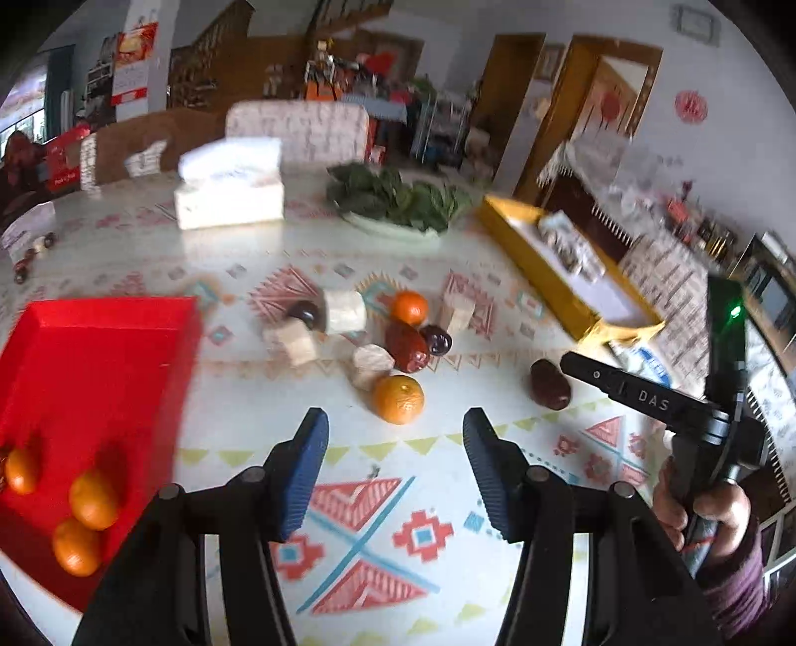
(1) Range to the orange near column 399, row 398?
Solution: 18.8cm
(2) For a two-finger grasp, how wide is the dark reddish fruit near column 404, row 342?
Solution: 2.6cm
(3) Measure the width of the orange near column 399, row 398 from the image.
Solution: 3.3cm
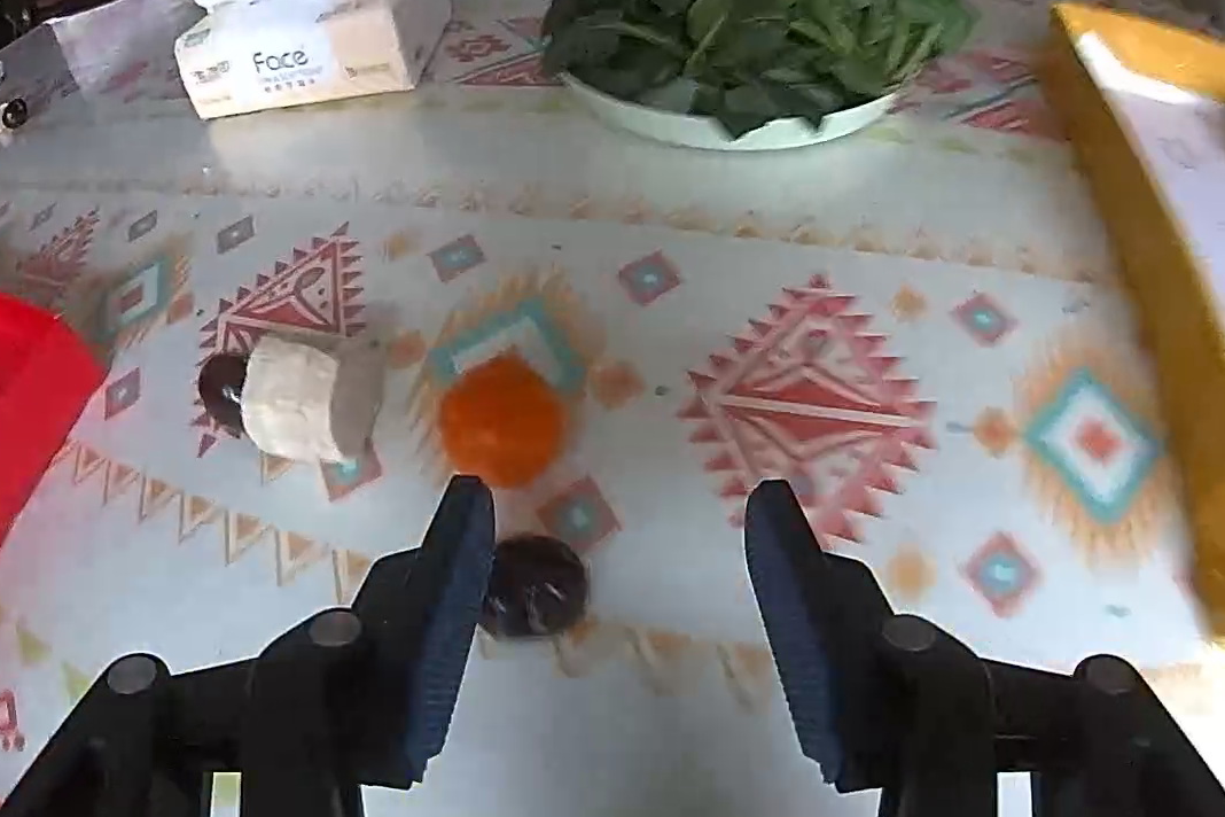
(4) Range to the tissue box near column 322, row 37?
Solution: 31.0cm
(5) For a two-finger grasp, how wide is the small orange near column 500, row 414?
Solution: 3.2cm
